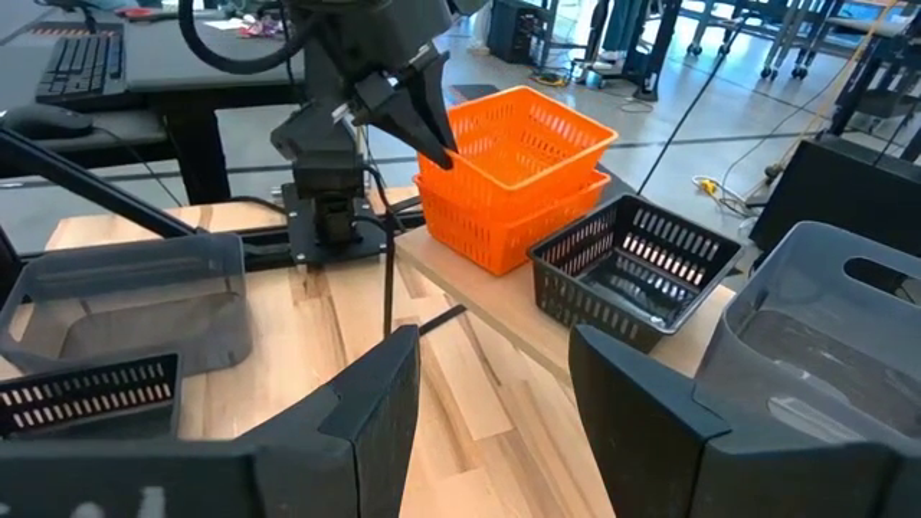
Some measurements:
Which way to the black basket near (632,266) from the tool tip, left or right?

right

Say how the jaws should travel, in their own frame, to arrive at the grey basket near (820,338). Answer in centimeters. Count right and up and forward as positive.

[28.2, -13.3, 23.0]

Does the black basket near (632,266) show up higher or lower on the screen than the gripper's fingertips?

Higher.

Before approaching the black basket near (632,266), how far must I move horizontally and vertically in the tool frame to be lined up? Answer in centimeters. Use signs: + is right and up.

[15.0, -9.9]

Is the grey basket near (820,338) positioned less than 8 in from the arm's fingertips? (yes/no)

No.

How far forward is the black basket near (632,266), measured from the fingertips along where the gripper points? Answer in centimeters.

30.3

